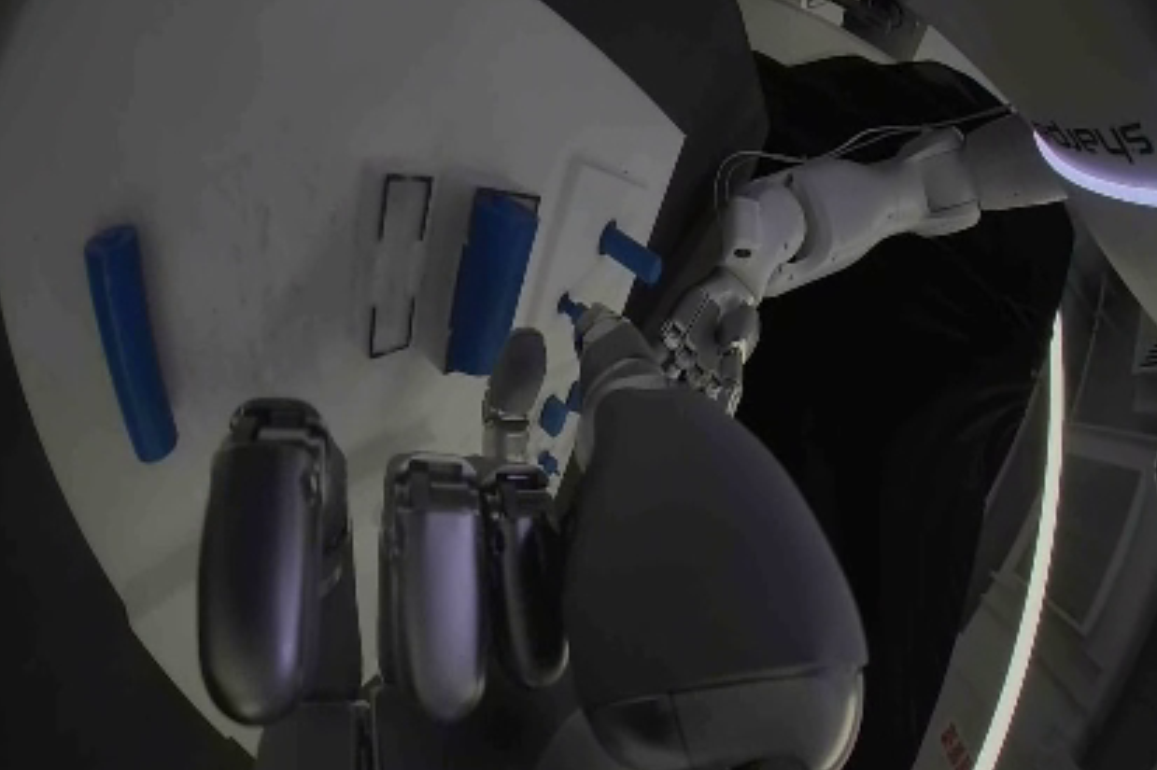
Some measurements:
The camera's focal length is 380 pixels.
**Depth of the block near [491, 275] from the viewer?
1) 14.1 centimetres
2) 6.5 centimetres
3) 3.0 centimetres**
1

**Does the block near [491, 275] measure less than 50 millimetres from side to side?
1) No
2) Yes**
2

